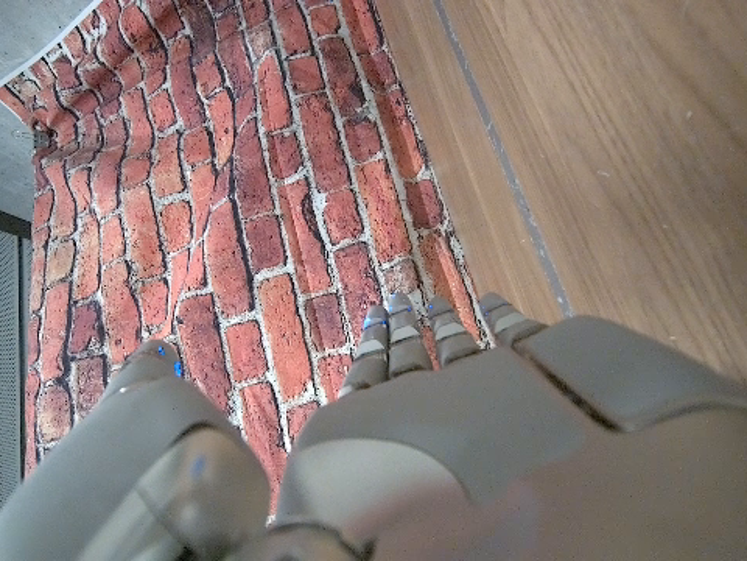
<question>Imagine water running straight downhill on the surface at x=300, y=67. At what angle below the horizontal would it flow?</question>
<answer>~80°.</answer>
